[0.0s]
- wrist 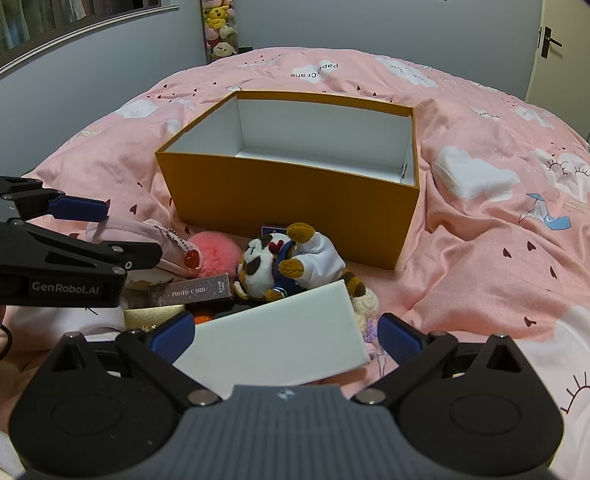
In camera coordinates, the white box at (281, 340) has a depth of 7 in.
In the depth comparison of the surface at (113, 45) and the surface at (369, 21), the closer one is the surface at (113, 45).
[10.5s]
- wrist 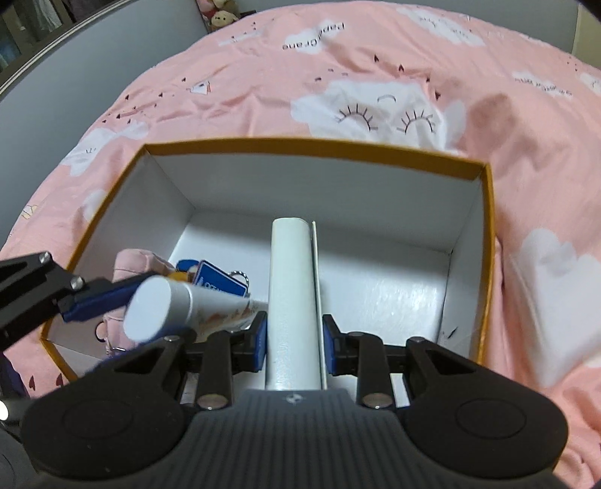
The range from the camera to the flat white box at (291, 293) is 5 in.
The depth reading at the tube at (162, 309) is 5 in.
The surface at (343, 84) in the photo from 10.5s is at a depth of 13 in.
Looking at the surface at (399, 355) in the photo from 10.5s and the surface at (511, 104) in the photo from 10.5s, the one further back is the surface at (511, 104) in the photo from 10.5s.
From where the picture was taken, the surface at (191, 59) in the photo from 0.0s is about 70 in away.
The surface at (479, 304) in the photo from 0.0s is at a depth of 8 in.
